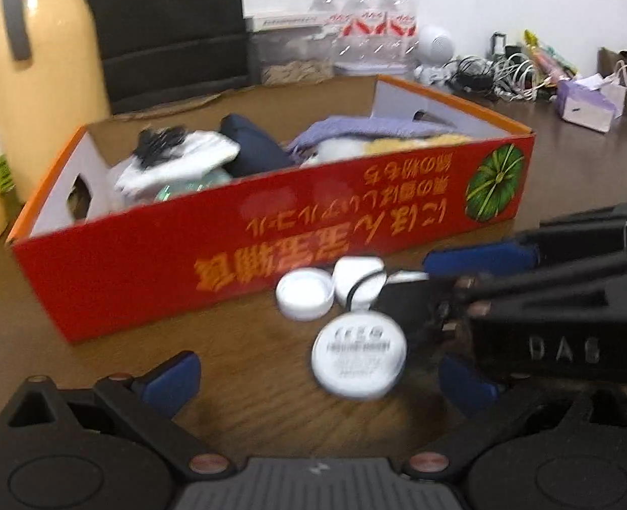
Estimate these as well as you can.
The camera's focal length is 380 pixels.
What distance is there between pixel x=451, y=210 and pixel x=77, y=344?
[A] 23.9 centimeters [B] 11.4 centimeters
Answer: A
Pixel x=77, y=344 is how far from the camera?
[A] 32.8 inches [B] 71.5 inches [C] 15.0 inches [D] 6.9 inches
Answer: D
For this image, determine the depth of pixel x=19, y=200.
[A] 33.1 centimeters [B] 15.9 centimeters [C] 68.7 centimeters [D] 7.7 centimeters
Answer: A
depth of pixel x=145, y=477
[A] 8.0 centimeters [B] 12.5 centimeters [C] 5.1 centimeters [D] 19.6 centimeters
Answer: C
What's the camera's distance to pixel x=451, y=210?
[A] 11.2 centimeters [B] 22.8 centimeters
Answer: B
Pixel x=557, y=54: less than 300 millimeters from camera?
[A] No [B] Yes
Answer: A
